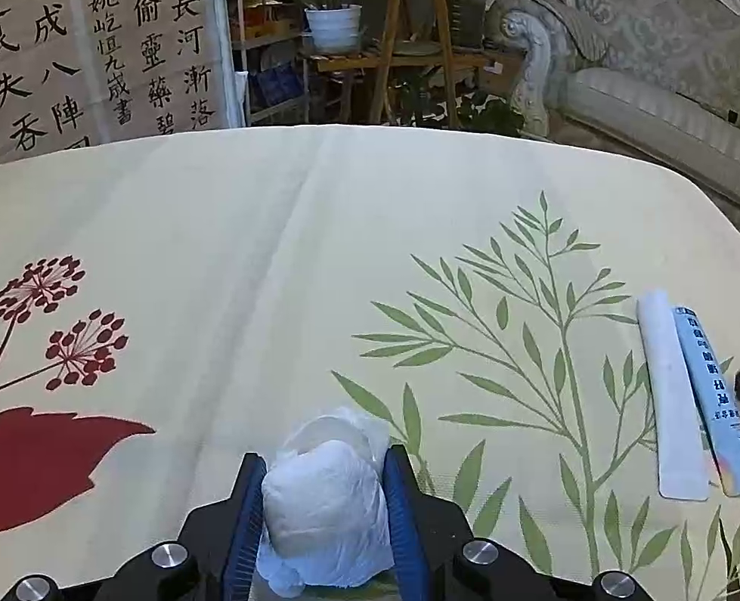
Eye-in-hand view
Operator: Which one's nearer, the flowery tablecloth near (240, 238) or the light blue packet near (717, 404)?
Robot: Of the two, the flowery tablecloth near (240, 238) and the light blue packet near (717, 404), the one nearest the camera is the light blue packet.
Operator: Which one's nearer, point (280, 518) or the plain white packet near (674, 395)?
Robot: Of the two, point (280, 518) and the plain white packet near (674, 395), the one nearest the camera is point (280, 518).
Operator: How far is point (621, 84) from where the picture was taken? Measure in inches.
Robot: Point (621, 84) has a depth from the camera of 51.7 inches.
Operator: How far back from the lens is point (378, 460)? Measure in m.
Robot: Looking through the camera, point (378, 460) is about 0.110 meters away.
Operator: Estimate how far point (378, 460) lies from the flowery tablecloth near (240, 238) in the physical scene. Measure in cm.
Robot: The distance from the flowery tablecloth near (240, 238) to point (378, 460) is 14.9 centimeters.
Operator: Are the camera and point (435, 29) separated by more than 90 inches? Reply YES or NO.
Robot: NO.
